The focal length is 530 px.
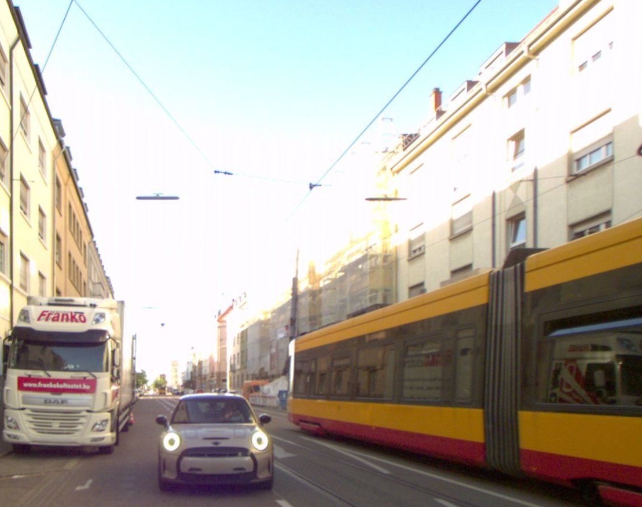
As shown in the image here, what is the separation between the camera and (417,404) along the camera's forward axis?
10.4m

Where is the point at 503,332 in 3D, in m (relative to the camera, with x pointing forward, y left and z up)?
(8.38, -2.44, -1.18)

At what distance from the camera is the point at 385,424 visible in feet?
37.4

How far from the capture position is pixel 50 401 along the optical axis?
9.84m

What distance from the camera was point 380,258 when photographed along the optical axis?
34053mm

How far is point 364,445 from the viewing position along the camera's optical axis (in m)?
14.8

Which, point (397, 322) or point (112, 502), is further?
point (397, 322)

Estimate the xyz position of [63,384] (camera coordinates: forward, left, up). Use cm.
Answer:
(1008, 541, -258)

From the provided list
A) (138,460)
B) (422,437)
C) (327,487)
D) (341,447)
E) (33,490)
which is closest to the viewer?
(33,490)

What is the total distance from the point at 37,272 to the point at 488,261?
2021 centimetres

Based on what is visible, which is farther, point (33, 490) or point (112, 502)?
point (33, 490)

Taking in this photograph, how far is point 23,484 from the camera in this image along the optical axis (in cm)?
751

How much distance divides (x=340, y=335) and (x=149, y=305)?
34.9 meters

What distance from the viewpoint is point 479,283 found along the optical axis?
923 centimetres

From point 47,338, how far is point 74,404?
157cm

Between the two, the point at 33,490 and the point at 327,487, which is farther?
the point at 327,487

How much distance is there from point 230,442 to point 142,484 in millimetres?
2271

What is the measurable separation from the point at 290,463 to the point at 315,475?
1.52m

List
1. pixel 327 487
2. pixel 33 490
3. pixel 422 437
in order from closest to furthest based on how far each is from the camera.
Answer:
pixel 33 490 → pixel 327 487 → pixel 422 437

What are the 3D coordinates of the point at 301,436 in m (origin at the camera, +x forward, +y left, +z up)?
(17.42, 0.60, -6.00)

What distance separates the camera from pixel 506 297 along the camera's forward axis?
8521 mm

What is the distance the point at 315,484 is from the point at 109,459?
5.26m

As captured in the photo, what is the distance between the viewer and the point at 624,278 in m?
6.81
